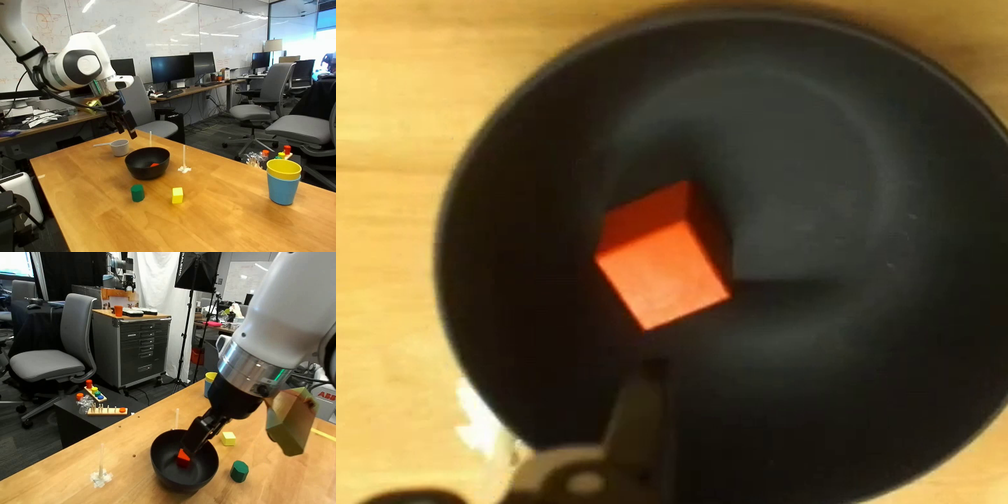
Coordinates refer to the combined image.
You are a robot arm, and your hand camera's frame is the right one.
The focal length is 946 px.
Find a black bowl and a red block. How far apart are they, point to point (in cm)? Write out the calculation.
Black bowl: at (857, 198), depth ≈ 31.1 cm
Red block: at (664, 264), depth ≈ 28.3 cm
Offset in the image plane ≈ 6.5 cm
Depth offset = 31.1 − 28.3 = 2.8 cm
Distance = √(offset in the image plane² + depth offset²) = √(6.5² + 2.8²) = 7.1 cm
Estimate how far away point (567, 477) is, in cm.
11.5
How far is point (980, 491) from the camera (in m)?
0.399
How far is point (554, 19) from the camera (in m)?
0.283
